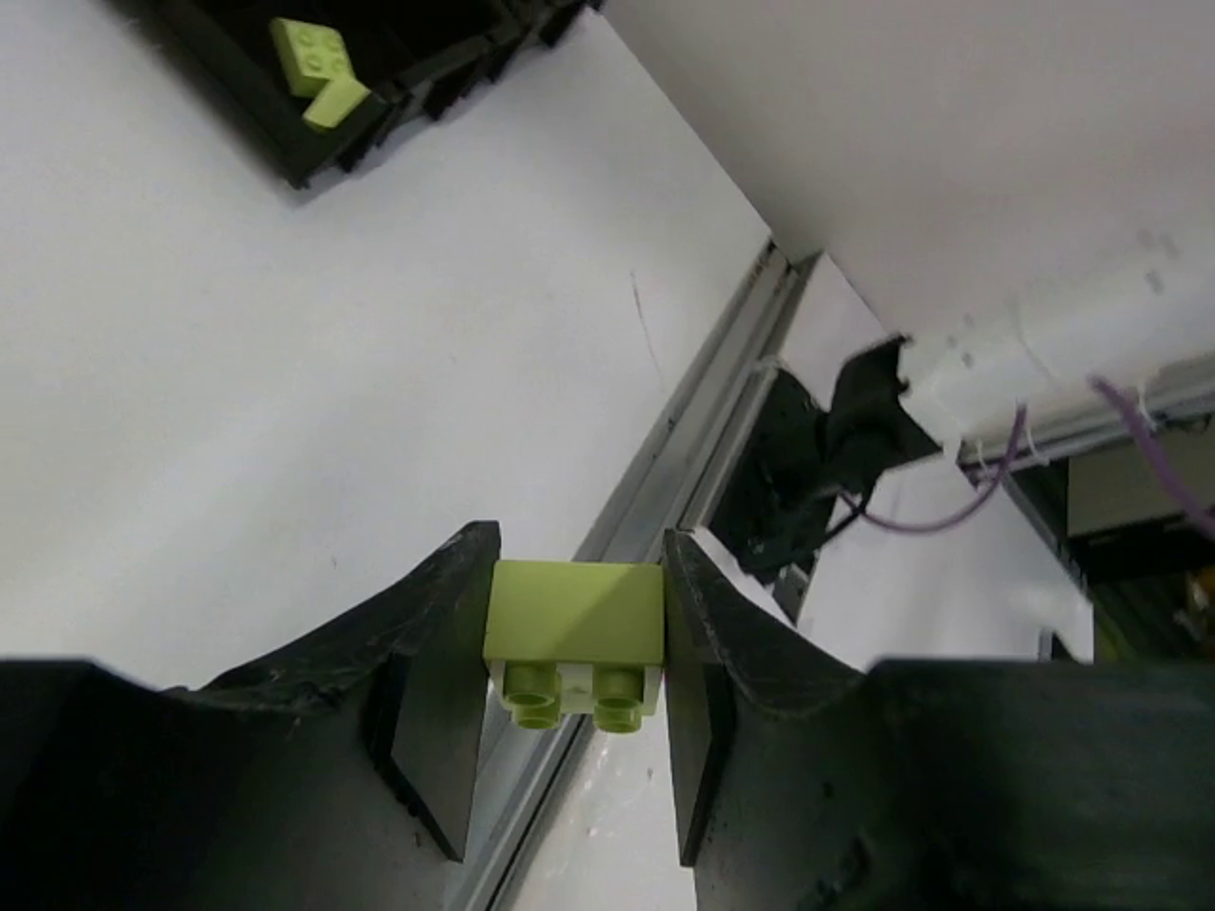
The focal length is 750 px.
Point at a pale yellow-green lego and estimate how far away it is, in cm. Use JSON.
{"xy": [572, 627], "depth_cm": 13.0}
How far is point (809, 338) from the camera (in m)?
0.712
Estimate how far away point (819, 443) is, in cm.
55.3
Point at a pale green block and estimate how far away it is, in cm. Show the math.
Location: (314, 57)
Endpoints: (282, 62), (343, 40)
Apparent size = √((343 - 282)² + (62 - 40)²) = 65 px
True size ≈ 3.8 cm
Depth = focal length · true size / apparent size = 750 · 3.8 / 65 = 43.8 cm
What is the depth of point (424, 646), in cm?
8.7
